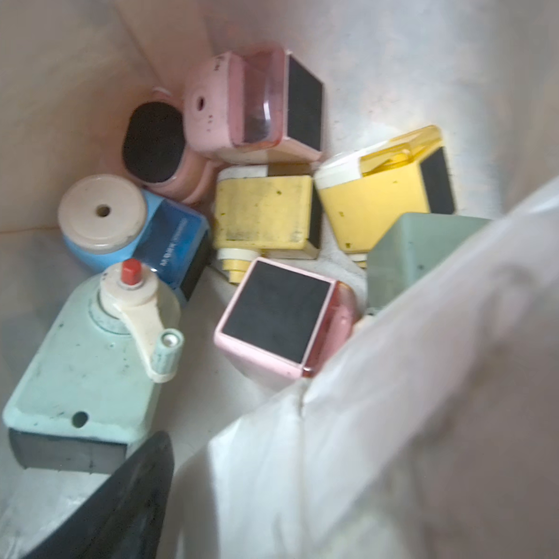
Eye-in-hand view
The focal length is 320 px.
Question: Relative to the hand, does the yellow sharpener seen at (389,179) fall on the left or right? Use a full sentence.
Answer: The side of the gripper that the yellow sharpener seen at (389,179) is on is the right.

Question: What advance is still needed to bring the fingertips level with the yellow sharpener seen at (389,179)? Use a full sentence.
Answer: Along the tool axis, the yellow sharpener seen at (389,179) sits beyond the tool tip by 11.8 centimeters.

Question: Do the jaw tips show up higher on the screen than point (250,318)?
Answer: No.

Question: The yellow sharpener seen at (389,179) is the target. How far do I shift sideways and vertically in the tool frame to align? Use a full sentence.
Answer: The in-plane displacement from the gripper axis to the yellow sharpener seen at (389,179) amounts to 5.0 centimeters to the right and 5.2 centimeters up.

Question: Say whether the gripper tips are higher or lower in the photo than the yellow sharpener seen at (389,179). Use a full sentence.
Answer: In the photo, the gripper tips appear lower than the yellow sharpener seen at (389,179).

